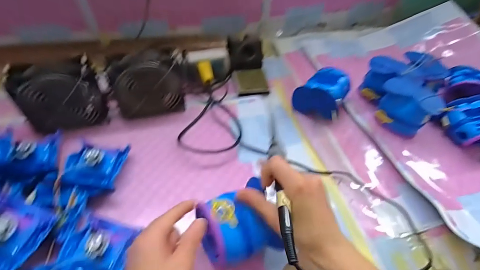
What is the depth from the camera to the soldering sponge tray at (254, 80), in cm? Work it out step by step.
Edges: (237, 84), (267, 80)
Real size across the line of sight ≈ 6.5 cm
Size in the image = √((267 − 237)² + (84 − 80)²) = 30 px
Focal length ≈ 270 px
Depth = focal length × real size / size in the image = 270 × 6.5 / 30 = 58.5 cm
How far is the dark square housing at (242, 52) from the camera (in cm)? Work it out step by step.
Edges: (228, 52), (262, 52)
Real size across the line of sight ≈ 7.7 cm
Size in the image = 262 − 228 = 34 px
Depth = focal length × real size / size in the image = 270 × 7.7 / 34 = 61.1 cm
